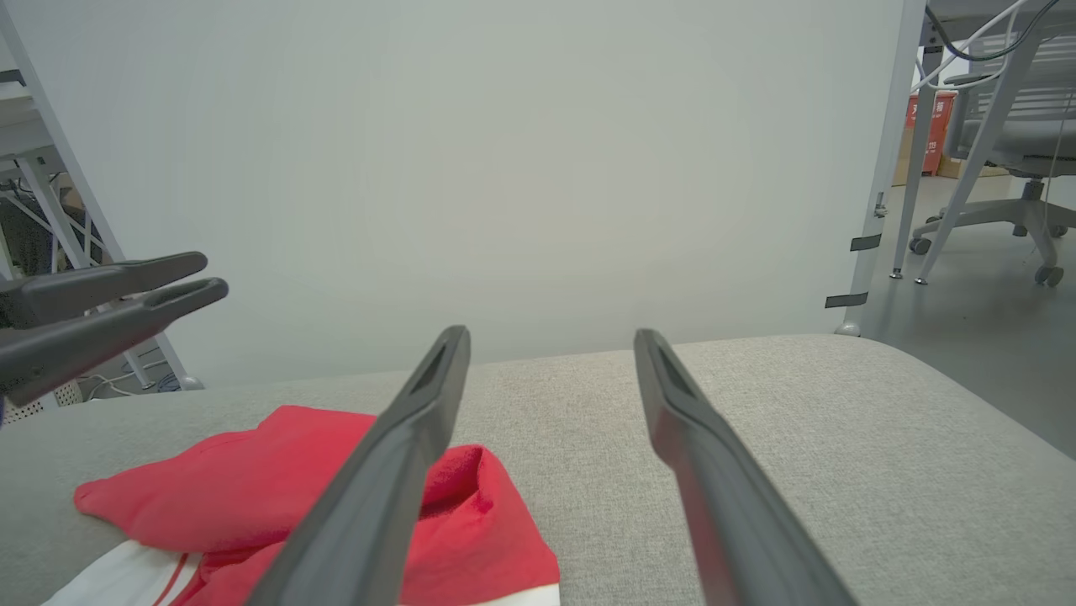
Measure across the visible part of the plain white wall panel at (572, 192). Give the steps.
Actual size: about 119.6 cm
Edges: (92, 192), (873, 192)
Size in the image = 873 - 92 = 781 px
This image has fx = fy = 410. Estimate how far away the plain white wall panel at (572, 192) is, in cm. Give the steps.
Distance = focal length * actual size / size in the image = 410 * 119.6 / 781 = 62.8 cm
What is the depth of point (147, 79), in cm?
55.1
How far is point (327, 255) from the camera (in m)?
0.65
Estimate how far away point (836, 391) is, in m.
0.34
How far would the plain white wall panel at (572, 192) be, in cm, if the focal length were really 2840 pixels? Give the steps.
Distance = focal length * actual size / size in the image = 2840 * 119.6 / 781 = 434.9 cm
